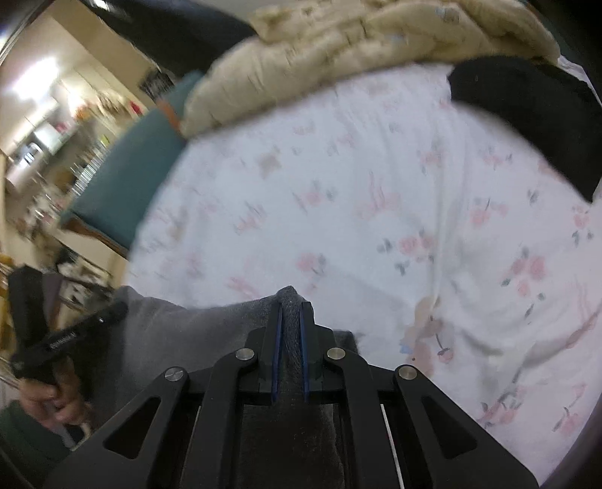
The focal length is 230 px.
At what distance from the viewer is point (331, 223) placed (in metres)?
0.24

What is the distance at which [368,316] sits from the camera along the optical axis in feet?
0.59

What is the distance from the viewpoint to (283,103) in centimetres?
48.5

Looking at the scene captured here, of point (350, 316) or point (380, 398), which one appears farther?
point (350, 316)

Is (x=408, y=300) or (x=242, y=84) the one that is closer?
(x=408, y=300)

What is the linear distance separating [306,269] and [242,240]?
107 millimetres

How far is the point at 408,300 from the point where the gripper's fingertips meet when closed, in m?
0.10

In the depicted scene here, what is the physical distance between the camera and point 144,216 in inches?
18.24

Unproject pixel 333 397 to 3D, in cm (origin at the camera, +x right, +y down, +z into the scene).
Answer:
(1.4, 4.7, 6.2)

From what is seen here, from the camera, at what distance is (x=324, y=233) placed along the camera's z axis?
0.24 meters

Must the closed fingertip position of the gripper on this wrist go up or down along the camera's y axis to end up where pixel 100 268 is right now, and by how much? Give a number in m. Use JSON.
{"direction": "down", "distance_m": 0.159}

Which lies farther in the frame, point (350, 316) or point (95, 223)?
point (95, 223)

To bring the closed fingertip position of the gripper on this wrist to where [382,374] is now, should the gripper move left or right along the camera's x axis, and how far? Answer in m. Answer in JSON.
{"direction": "right", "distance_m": 0.031}

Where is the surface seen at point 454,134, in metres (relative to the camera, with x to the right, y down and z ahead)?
(0.199, -0.139, 0.204)

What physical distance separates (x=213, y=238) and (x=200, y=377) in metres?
0.28

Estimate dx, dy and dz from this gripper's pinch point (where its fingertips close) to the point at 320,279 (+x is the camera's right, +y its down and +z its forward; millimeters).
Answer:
(28, -8, 91)

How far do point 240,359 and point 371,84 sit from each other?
0.50 metres

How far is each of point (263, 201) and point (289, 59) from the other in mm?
371

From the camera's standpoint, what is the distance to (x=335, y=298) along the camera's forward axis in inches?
7.98

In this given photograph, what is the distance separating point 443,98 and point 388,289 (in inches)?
11.95

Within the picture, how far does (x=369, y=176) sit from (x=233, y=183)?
0.23 m

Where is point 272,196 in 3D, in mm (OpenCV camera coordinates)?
(-24, -72, 313)

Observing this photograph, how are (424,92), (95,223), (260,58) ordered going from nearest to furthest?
(424,92) < (95,223) < (260,58)

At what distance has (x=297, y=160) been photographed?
328 millimetres

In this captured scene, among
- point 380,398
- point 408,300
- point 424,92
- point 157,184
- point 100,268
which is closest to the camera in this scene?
point 380,398

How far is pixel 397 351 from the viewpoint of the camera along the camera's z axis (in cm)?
15.2

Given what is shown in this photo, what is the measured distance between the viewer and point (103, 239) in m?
0.37
